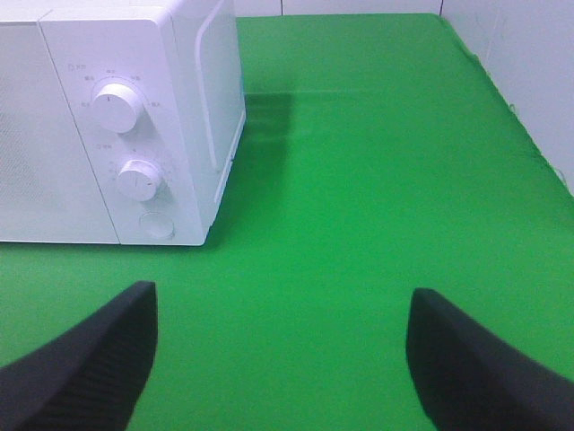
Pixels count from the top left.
<question>How far apart, point to point, are the spot at pixel <467, 226> and the spot at pixel <546, 209>? Give it in cm.</question>
<answer>10.0</answer>
<question>What's the camera depth reading for the spot at pixel <260, 100>? Give it in cm.</question>
<answer>76.6</answer>
<question>distance camera the spot at pixel <32, 360>
Give it in cm.</question>
<answer>7.4</answer>
<question>Find the distance between the spot at pixel <48, 233> and the camera. Give it in cm.</question>
<answer>48.7</answer>
<question>Which is closest to the camera between the spot at pixel <546, 209> and the spot at pixel <459, 356>?</question>
<answer>spot at pixel <459, 356></answer>
<question>In three-dimensional space, how far apart are the spot at pixel <120, 360> and the spot at pixel <32, 360>? Give it in cm.</question>
<answer>1.8</answer>
<question>How much more remote from the camera is the spot at pixel <467, 226> than the spot at pixel <120, 360>? Give it in cm.</question>
<answer>41.6</answer>
